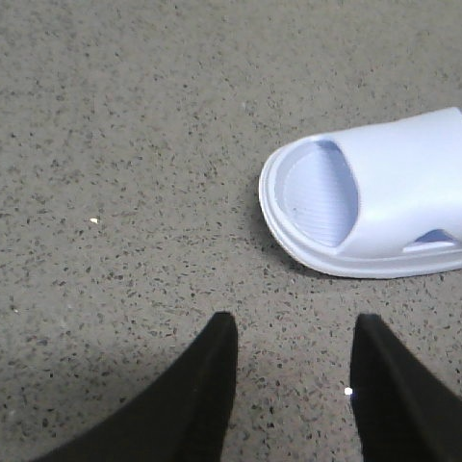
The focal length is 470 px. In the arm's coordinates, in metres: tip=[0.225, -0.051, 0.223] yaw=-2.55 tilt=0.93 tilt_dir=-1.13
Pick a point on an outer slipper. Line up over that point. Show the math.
Outer slipper: pixel (421, 194)
Going straight down, the gripper lands at: (237, 421)
Error right in the picture ~ 0.081 m
Error up in the picture ~ 0.106 m
Picture right, in the arm's axes = (cos(yaw), sin(yaw)) = (cos(-2.55), sin(-2.55)) = (-0.830, -0.558)
Picture up, in the arm's axes = (-sin(yaw), cos(yaw)) = (0.558, -0.830)
Move = error right * picture right + error up * picture up = 0.081 * (-0.830, -0.558) + 0.106 * (0.558, -0.830) = (-0.008, -0.133) m
Goal = tip + move = (0.225, -0.051) + (-0.008, -0.133) = (0.217, -0.184) m
Length of the move = sqrt((-0.008)**2 + (-0.133)**2) = 0.133 m
Lined up before the move (within 0.02 m)? 0.133 >= 0.02, so no
